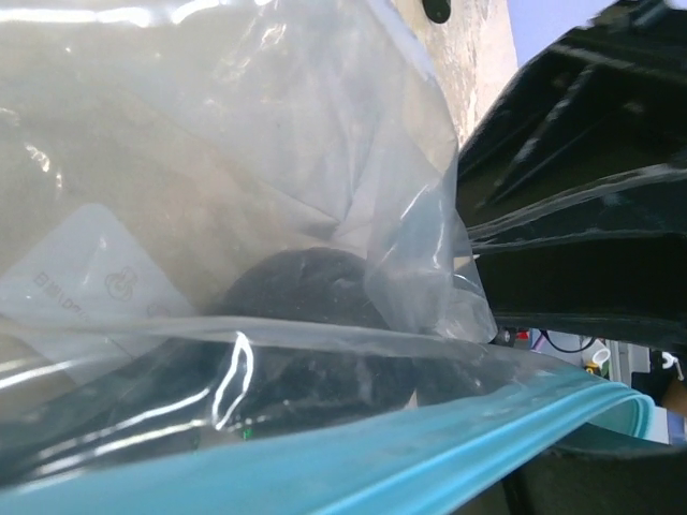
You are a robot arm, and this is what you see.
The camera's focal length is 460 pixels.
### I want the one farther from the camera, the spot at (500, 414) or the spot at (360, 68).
the spot at (360, 68)

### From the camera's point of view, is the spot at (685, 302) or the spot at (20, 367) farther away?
I think the spot at (685, 302).

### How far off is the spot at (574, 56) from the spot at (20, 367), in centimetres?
I get 16.4 cm.

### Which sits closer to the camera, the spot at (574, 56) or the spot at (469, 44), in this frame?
The spot at (574, 56), by the look of it.

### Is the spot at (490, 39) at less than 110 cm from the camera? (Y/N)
Y

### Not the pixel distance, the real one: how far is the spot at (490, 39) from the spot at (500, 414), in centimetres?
Just about 47.1 cm.

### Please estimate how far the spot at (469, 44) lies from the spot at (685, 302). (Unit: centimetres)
Looks like 34.3 cm.

